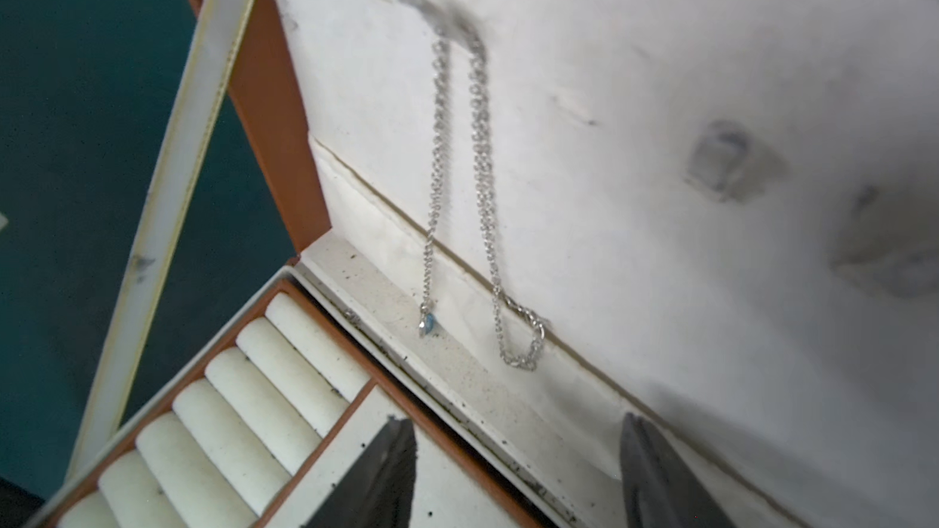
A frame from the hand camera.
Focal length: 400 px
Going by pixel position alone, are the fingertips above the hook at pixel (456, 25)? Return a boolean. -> False
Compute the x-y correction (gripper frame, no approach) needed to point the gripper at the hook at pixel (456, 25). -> 1.0 centimeters left, 8.4 centimeters up
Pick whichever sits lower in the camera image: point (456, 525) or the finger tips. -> Point (456, 525)
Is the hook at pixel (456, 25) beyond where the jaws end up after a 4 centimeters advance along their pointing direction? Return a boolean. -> False
